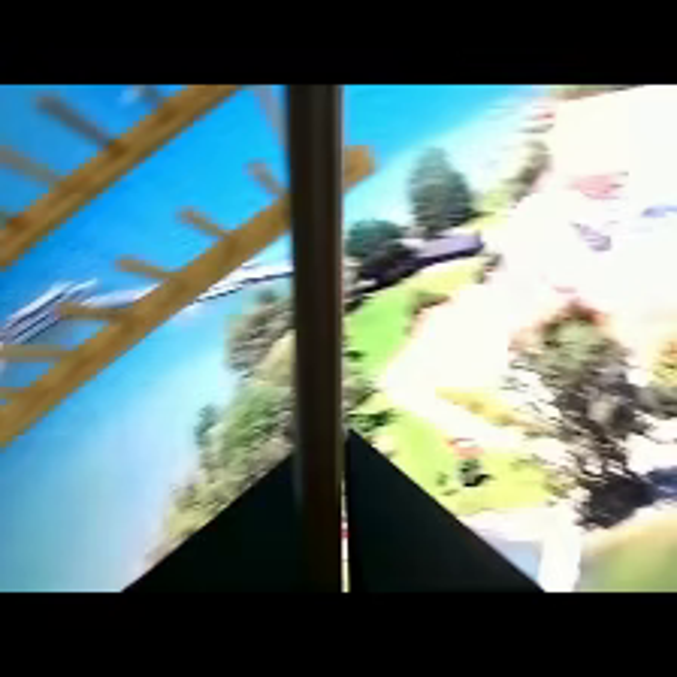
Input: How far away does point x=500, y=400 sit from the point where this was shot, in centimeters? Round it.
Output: Estimated at 41 centimeters.
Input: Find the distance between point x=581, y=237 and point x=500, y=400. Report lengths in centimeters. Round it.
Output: They're about 10 centimeters apart.
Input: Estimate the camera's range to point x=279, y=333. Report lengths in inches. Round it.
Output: 18 inches from the camera.
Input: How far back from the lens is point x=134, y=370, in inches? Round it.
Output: 19 inches from the camera.
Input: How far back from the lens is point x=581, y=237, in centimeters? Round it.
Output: I'd say 41 centimeters.
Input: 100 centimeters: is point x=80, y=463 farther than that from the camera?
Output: no
